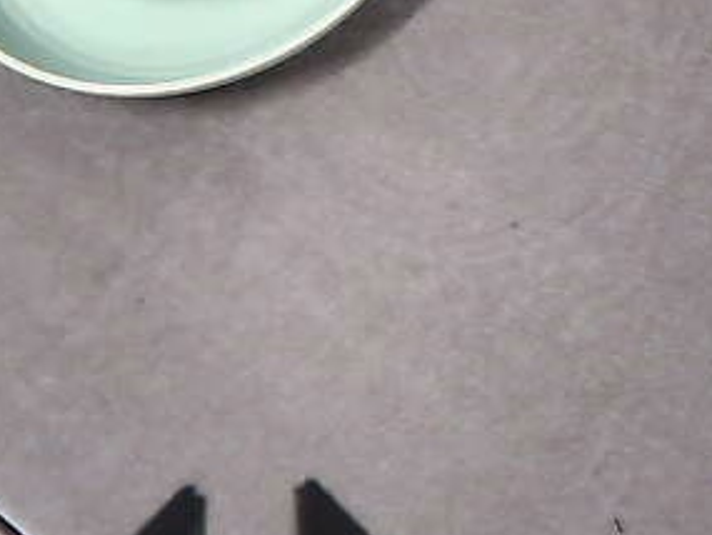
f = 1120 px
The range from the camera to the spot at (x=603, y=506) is 327 millimetres.
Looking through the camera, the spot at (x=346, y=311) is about 352 millimetres away.
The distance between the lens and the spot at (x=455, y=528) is 329 millimetres.
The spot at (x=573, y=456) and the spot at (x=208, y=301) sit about 120 millimetres from each other.
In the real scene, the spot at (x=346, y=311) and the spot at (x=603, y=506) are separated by 93 millimetres, point to point.
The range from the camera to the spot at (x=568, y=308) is 344 millimetres.
